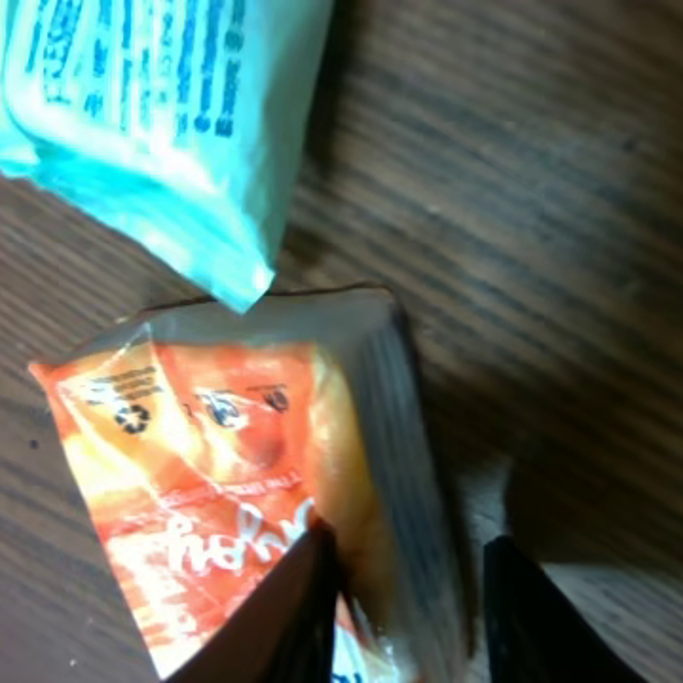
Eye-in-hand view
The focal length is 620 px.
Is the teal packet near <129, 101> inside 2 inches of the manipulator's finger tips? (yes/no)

No

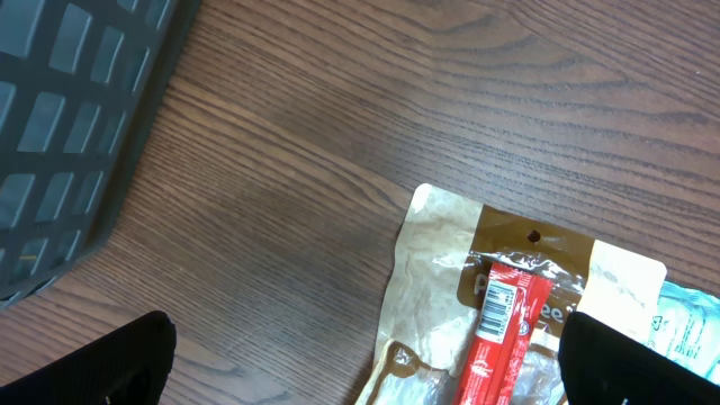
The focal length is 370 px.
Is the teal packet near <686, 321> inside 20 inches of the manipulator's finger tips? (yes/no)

Yes

